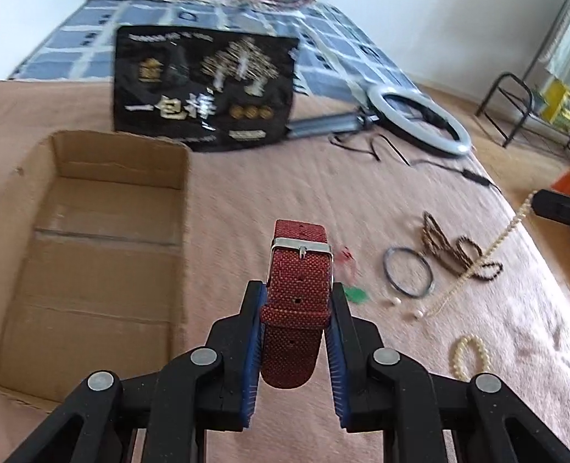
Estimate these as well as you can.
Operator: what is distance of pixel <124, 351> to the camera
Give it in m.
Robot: 0.237 m.
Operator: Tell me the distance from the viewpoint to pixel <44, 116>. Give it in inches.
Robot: 14.6 in.
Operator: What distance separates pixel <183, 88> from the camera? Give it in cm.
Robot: 36.3 cm.
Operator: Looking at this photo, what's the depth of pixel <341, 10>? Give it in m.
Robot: 1.397 m.
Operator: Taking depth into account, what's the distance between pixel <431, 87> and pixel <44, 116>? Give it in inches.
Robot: 82.1 in.
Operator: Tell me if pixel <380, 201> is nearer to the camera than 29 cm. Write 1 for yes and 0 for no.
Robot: 0
